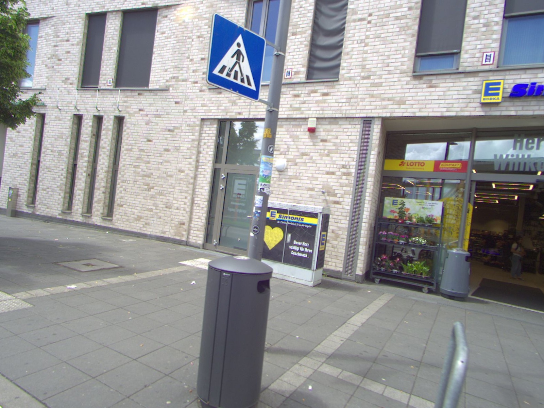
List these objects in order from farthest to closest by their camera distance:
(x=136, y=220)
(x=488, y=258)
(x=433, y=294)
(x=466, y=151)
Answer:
1. (x=488, y=258)
2. (x=136, y=220)
3. (x=466, y=151)
4. (x=433, y=294)

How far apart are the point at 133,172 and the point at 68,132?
3.11 meters

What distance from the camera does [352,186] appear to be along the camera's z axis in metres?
7.87

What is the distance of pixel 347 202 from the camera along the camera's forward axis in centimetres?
792

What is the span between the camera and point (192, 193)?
971 centimetres

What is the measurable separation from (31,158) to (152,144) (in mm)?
5242

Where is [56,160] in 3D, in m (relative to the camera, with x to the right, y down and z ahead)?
(-7.54, -1.48, 11.37)

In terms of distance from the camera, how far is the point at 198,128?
32.0 ft

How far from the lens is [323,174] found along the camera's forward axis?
8.19m

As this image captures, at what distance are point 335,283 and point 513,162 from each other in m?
4.47

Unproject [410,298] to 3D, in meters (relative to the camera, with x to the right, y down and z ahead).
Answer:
(2.78, 1.83, 6.90)

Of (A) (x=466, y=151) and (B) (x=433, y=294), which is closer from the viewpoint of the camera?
(B) (x=433, y=294)

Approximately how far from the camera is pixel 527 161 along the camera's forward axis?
739 cm

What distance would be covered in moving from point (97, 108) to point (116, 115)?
0.82m

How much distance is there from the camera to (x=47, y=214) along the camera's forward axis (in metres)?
11.4

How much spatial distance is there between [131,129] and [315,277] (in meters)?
7.55

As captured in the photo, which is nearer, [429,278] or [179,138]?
[429,278]

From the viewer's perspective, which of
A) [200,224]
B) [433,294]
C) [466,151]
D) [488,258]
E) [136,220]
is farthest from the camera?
[488,258]

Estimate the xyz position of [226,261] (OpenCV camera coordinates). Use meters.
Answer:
(-1.13, 1.37, 8.22)

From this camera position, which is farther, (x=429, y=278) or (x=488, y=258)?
(x=488, y=258)

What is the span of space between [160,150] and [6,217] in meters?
6.70

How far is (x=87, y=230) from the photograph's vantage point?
10.8 meters

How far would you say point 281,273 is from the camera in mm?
6950
